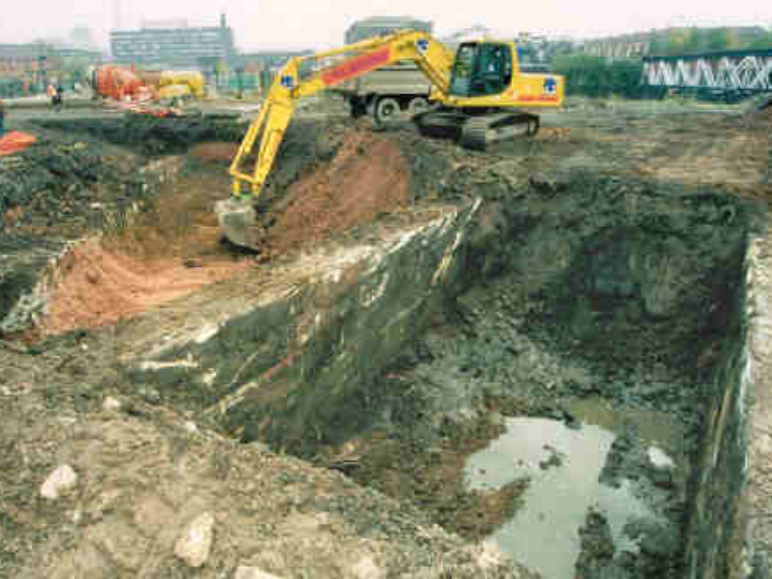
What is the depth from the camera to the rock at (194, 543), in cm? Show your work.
Edges: (213, 515), (183, 562)
Real size across the line of sight: about 31.9 cm
Size in pixels = sqrt((213 - 183)^2 + (562 - 515)^2) = 56 px
Focal length: about 500 px
Distance from the camera = focal length * real size / size in pixels = 500 * 31.9 / 56 = 284.8 cm
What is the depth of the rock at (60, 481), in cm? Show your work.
Edges: (41, 496), (73, 467)
Real size across the line of sight: about 27.3 cm
Size in pixels = sqrt((73 - 41)^2 + (496 - 467)^2) = 43 px
Distance from the camera = focal length * real size / size in pixels = 500 * 27.3 / 43 = 317.4 cm
